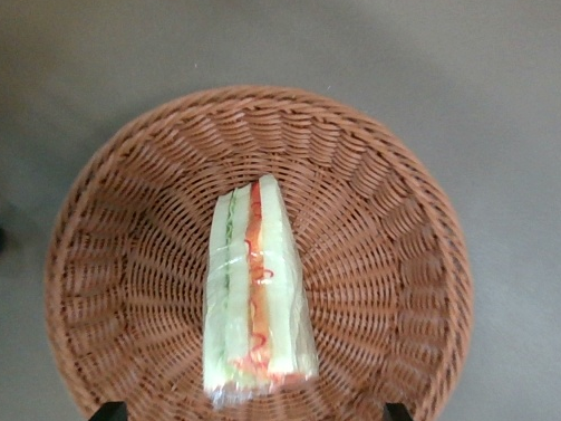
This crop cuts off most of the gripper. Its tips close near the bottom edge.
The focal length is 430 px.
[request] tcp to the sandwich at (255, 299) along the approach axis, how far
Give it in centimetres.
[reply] 7.5 cm.
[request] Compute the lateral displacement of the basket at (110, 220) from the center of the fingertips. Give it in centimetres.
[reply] Left 11.6 cm.
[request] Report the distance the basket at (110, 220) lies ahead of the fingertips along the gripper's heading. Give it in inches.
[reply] 6.2 in.
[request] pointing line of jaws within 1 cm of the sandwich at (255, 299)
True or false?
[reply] False.
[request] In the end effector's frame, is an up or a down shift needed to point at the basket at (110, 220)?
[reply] Up.
